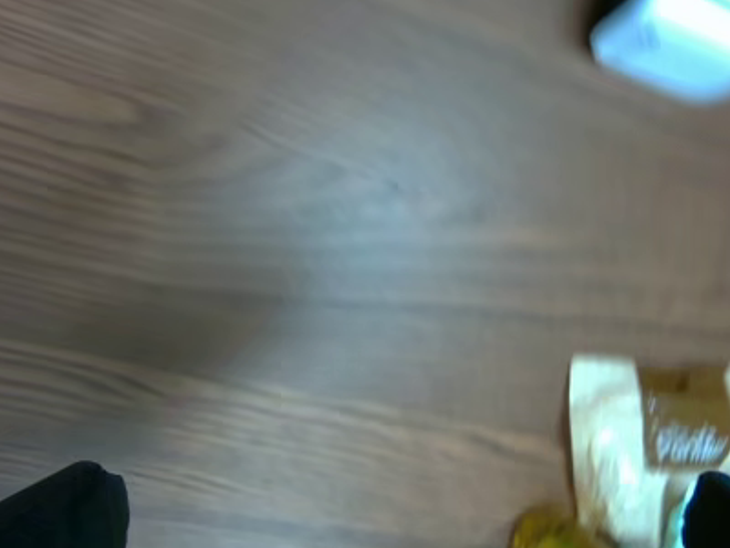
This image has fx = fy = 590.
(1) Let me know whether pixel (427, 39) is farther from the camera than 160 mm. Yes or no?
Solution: Yes.
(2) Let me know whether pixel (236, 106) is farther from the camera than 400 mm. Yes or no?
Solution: No.
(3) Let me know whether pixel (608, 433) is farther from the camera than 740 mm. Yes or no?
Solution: No.
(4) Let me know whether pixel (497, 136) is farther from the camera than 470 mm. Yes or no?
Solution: No.
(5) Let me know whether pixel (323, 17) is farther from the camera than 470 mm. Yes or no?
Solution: No.
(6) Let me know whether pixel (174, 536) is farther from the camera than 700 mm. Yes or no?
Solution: No.
